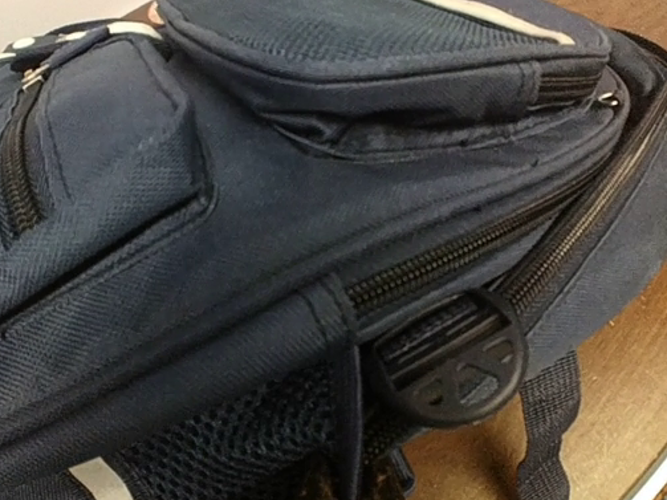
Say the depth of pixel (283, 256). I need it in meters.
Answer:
0.09 m
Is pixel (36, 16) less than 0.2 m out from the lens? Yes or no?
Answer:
no
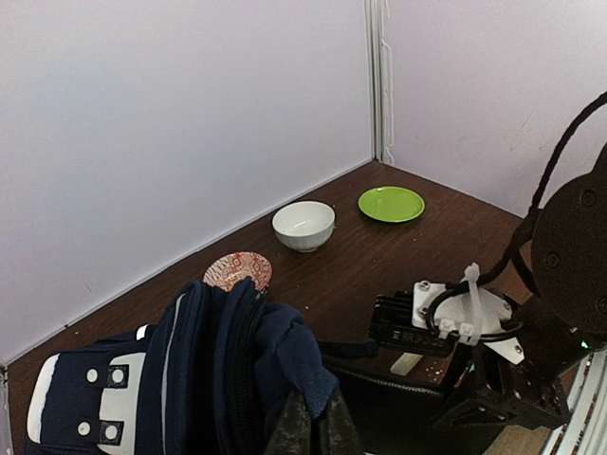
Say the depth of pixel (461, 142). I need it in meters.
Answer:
0.76 m
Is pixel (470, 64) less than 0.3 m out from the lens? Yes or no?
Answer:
no
